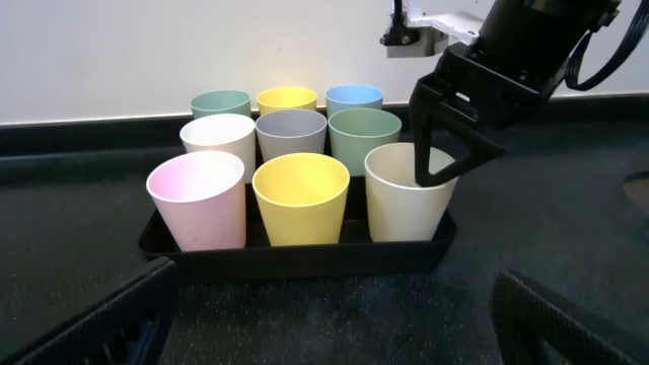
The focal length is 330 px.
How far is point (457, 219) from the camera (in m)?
0.343
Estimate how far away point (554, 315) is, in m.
0.073
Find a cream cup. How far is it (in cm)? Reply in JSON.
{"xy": [402, 207], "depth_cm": 25.2}
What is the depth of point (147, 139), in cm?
46.7
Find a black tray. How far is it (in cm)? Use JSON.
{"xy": [303, 266], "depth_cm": 27.7}
